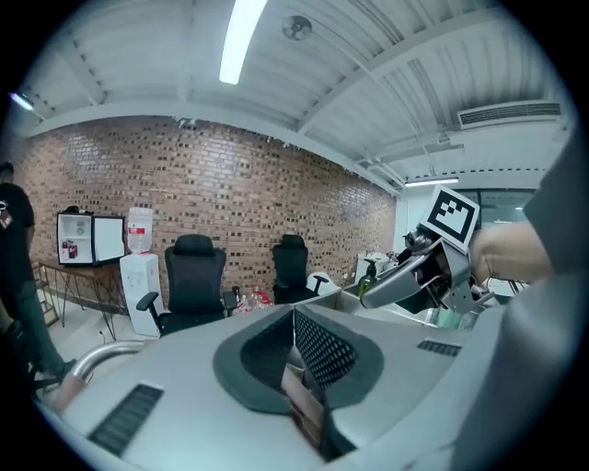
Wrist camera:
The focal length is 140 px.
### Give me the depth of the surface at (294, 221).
Estimated at 7.9 feet.

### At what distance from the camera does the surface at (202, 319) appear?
Depth: 3.4 feet.

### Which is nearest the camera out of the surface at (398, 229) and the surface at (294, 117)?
The surface at (294, 117) sits closer.

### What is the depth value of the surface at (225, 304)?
The camera is 3.0 feet from the surface at (225, 304).

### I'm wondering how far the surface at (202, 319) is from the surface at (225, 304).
The distance is about 1.7 feet.

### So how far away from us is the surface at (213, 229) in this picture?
It's about 5.8 feet away.

